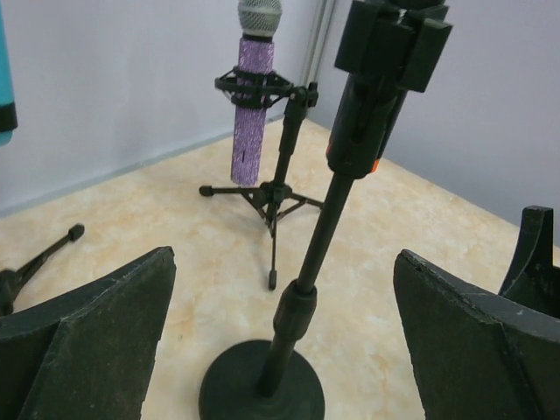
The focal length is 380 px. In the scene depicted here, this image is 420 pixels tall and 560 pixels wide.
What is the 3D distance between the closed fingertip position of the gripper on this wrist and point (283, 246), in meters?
0.352

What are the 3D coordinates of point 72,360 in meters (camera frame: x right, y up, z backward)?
(-0.044, -0.032, -0.079)

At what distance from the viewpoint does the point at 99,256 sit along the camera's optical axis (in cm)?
42.5

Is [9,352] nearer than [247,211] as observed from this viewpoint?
Yes

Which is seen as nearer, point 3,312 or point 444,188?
point 3,312

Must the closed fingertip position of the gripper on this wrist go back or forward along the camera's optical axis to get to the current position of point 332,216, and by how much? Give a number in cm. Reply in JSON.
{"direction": "forward", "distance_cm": 5.4}

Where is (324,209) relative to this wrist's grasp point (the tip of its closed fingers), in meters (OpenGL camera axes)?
(0.024, 0.020, -0.055)

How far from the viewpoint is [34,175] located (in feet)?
1.600

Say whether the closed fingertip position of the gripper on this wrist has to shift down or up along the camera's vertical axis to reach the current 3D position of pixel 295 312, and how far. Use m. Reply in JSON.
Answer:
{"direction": "down", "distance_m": 0.047}

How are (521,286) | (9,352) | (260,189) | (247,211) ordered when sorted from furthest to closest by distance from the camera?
(247,211)
(260,189)
(521,286)
(9,352)

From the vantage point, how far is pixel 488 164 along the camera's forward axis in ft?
2.357

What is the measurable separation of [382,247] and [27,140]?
0.484 metres

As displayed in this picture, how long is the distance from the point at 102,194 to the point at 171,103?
194mm

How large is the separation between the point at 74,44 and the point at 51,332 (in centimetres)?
48.0

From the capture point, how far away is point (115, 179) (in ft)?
1.772

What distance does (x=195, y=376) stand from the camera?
13.35 inches

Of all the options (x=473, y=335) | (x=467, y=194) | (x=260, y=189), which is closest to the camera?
(x=473, y=335)

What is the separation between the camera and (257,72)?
441 millimetres

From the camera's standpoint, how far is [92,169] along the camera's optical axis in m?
0.552

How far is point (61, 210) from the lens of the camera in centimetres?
47.0

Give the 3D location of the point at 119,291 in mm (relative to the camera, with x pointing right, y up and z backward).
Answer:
(-43, -22, -101)

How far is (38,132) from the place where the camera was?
468 mm

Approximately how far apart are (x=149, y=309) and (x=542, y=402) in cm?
10.6

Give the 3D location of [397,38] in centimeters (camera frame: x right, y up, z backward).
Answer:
(4.3, 6.4, -13.9)

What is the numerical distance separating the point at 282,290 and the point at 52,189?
34.6cm

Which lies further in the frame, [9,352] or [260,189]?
[260,189]
